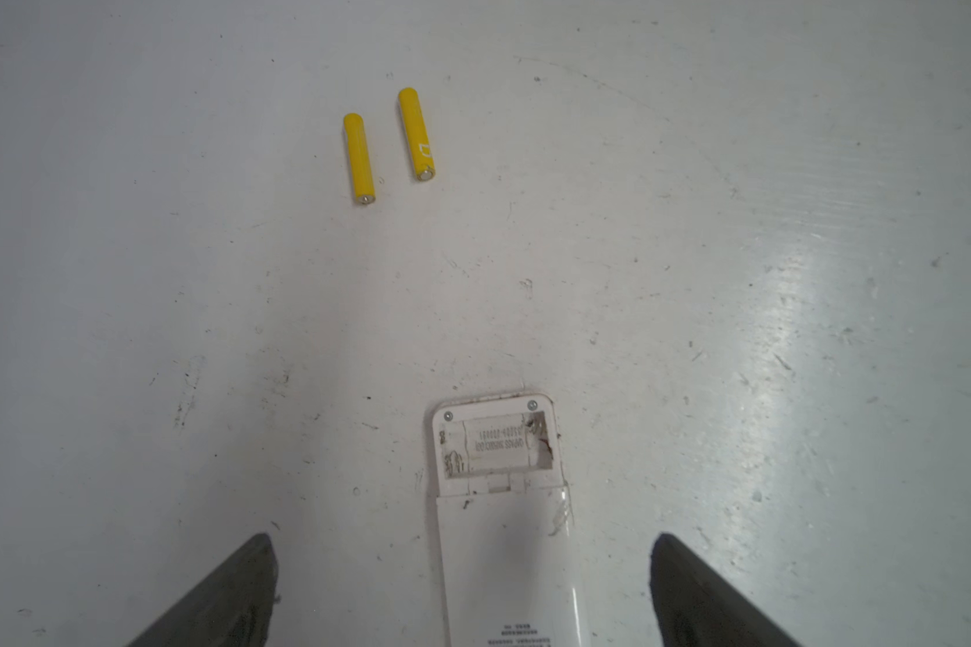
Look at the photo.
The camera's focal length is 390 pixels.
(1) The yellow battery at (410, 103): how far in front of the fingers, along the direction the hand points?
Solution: 16.0 centimetres
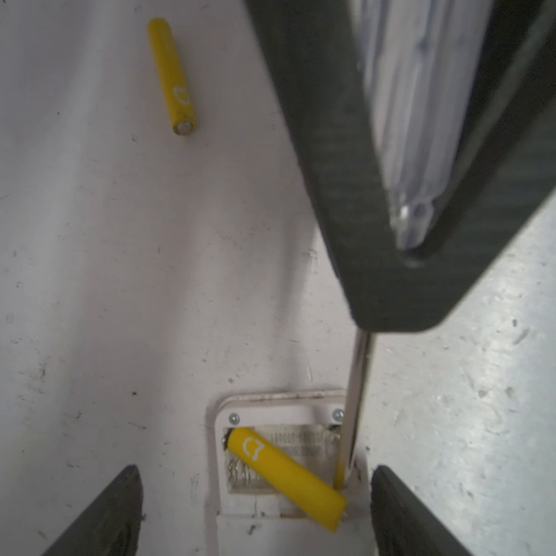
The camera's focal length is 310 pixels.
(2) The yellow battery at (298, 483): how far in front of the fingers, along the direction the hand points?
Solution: 1.1 centimetres
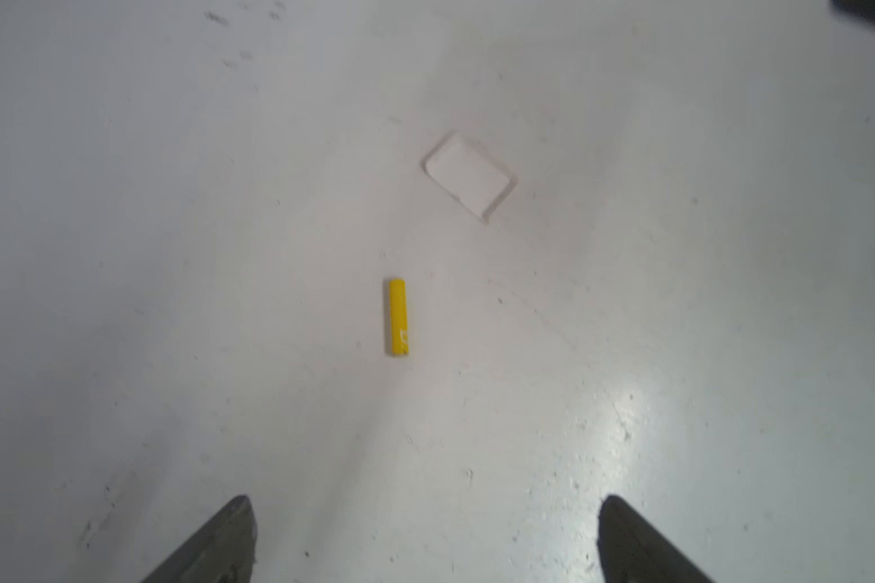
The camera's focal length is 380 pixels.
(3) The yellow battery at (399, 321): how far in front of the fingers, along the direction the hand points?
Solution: 13.2 centimetres
